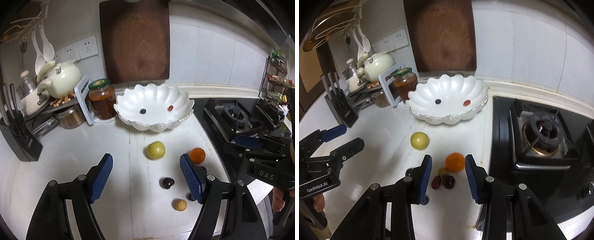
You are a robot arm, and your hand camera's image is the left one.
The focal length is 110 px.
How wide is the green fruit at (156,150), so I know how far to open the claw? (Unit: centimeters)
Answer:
Something like 5 centimeters.
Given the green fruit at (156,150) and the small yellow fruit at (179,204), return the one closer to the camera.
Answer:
The small yellow fruit is closest.
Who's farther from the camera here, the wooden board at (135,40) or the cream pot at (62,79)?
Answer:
The wooden board is the more distant one.
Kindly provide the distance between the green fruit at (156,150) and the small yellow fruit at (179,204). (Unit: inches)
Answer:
My estimate is 6 inches.
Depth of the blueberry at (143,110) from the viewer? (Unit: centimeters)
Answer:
It's 42 centimeters away.
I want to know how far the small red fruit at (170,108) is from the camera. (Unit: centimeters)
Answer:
It's 43 centimeters away.
